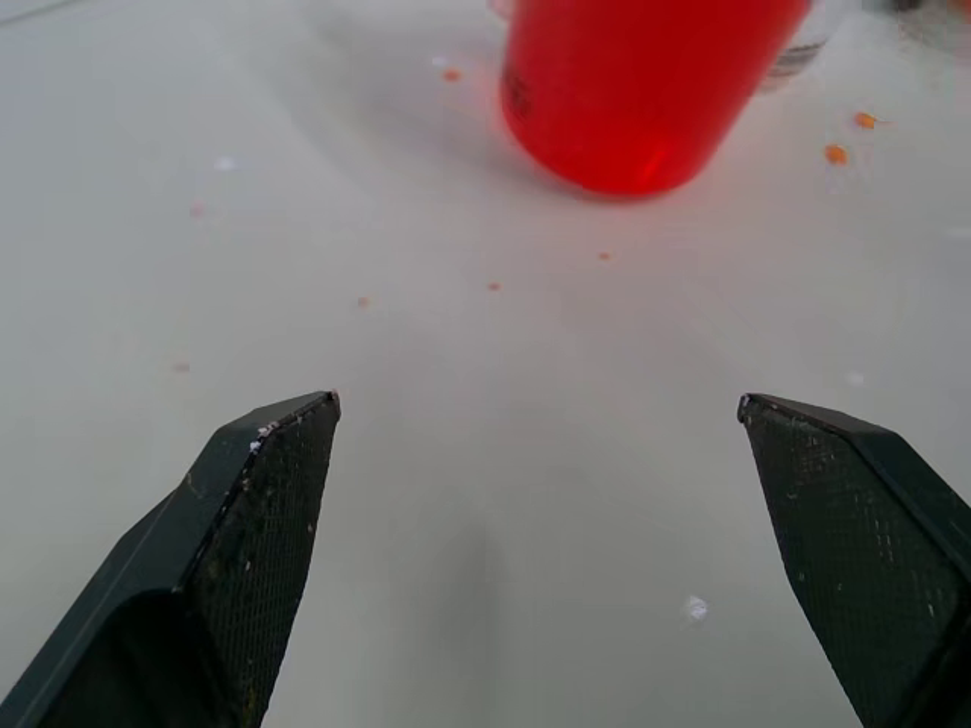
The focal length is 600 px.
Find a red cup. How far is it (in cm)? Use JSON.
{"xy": [625, 91], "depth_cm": 16.9}
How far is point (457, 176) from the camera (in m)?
0.20
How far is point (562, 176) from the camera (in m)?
0.20
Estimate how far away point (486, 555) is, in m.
0.13
